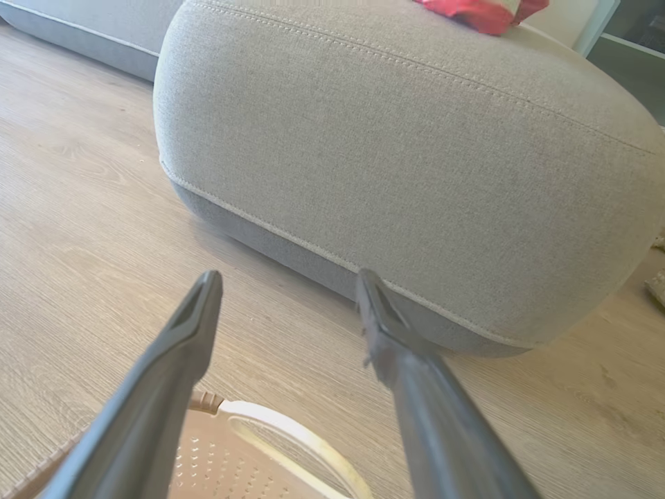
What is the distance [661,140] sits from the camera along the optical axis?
0.300 metres

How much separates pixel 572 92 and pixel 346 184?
0.698 ft

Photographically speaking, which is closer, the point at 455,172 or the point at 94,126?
the point at 455,172

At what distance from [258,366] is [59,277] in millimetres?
300

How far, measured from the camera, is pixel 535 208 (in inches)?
12.25

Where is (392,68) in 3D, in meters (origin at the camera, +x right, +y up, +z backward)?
(0.054, 0.165, -0.310)

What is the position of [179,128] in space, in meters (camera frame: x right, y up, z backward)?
(-0.195, 0.154, -0.411)

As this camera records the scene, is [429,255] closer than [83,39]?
Yes

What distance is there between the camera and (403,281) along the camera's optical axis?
404 mm

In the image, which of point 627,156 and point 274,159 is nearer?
point 627,156

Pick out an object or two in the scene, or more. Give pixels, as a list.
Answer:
- red-and-white garment [482,11]

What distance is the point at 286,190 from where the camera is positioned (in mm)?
398

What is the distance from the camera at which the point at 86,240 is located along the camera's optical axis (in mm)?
484

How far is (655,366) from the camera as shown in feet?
2.061

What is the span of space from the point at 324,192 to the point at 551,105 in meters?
0.218

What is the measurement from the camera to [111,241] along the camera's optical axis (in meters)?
0.498

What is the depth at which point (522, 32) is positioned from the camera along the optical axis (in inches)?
15.11

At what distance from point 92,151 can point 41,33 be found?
737mm
